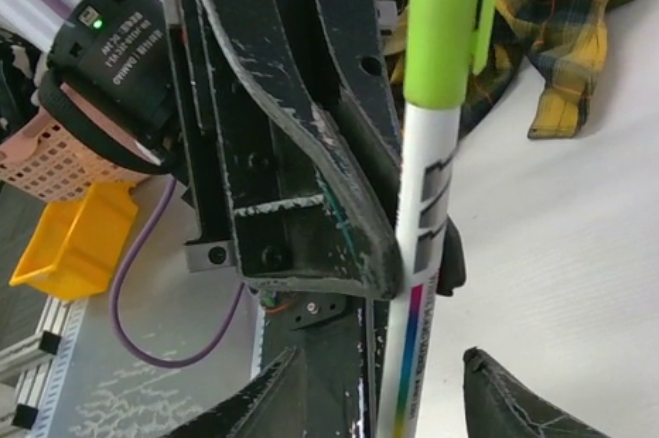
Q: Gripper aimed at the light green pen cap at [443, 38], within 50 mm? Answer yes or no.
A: No.
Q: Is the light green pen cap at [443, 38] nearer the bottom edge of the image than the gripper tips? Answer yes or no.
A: No.
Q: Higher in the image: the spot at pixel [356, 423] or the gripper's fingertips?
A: The gripper's fingertips.
